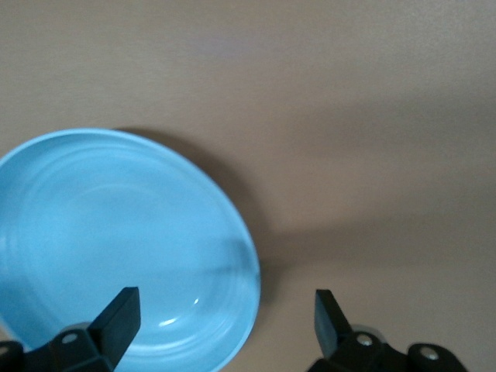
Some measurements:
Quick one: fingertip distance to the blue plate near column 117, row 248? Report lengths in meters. 0.100
